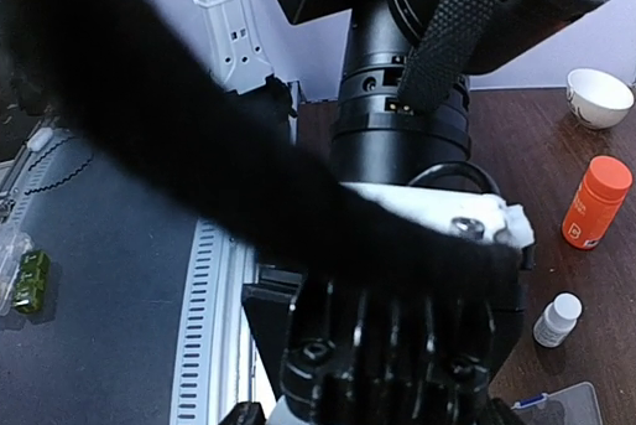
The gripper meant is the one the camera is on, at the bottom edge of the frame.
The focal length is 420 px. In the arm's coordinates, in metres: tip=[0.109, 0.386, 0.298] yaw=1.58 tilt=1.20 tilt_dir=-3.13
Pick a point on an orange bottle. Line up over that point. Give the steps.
Orange bottle: at (595, 202)
Going straight down, the gripper lands at: (370, 422)
Offset right in the picture ≈ 0.243 m
Offset up in the picture ≈ 0.255 m
Picture right, in the arm's axes = (cos(yaw), sin(yaw)) = (cos(1.58), sin(1.58)) = (-0.009, 1.000)
Picture up, in the arm's axes = (-sin(yaw), cos(yaw)) = (-1.000, -0.009)
Move = offset right × picture right + offset up × picture up = 0.243 × (-0.009, 1.000) + 0.255 × (-1.000, -0.009) = (-0.257, 0.241) m
Target = tip + move = (0.109, 0.386) + (-0.257, 0.241) = (-0.148, 0.627) m
Length of the move = √((-0.257)² + 0.241²) = 0.352 m
Already lined up (within 0.02 m)? 0.352 ≥ 0.02, so no
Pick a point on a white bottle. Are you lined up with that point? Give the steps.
White bottle: at (558, 319)
Going straight down, the gripper lands at: (370, 422)
Offset right in the picture ≈ 0.169 m
Offset up in the picture ≈ 0.138 m
Picture right, in the arm's axes = (cos(yaw), sin(yaw)) = (cos(1.58), sin(1.58)) = (-0.009, 1.000)
Picture up, in the arm's axes = (-sin(yaw), cos(yaw)) = (-1.000, -0.009)
Move = offset right × picture right + offset up × picture up = 0.169 × (-0.009, 1.000) + 0.138 × (-1.000, -0.009) = (-0.140, 0.168) m
Target = tip + move = (0.109, 0.386) + (-0.140, 0.168) = (-0.031, 0.554) m
Length of the move = √((-0.140)² + 0.168²) = 0.219 m
Lined up (within 0.02 m)? 0.219 ≥ 0.02, so no
